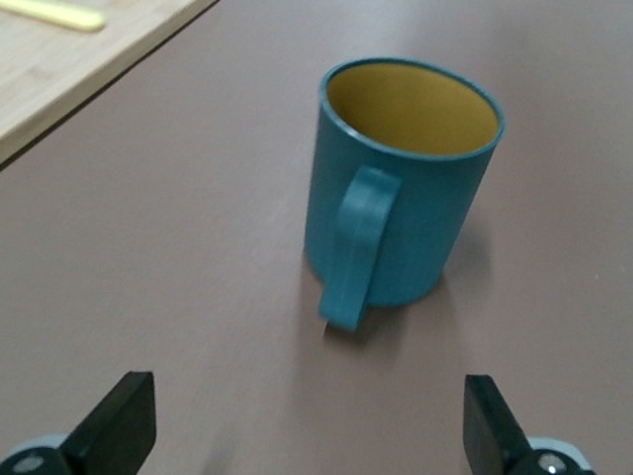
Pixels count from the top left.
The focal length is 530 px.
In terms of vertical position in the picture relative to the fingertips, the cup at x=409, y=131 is further up.
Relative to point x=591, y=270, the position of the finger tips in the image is lower.
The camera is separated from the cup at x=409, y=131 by 269 mm.
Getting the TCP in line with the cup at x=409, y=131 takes 43 mm to the right and 80 mm up.
